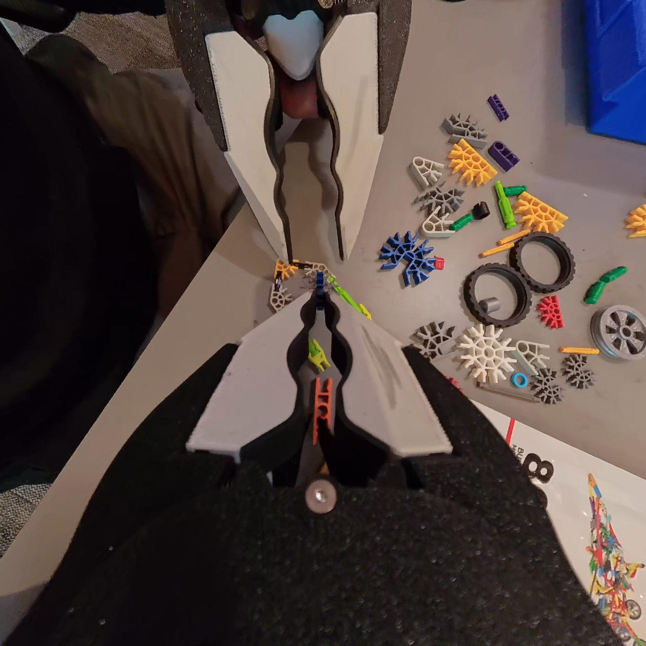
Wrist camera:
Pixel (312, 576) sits 4 centimeters from the camera.
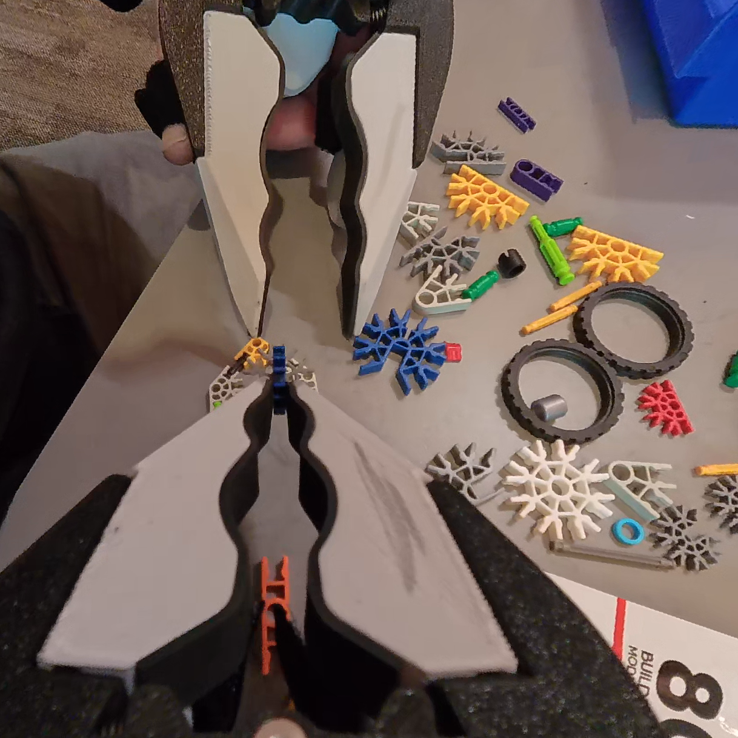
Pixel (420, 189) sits 26 centimeters from the camera.
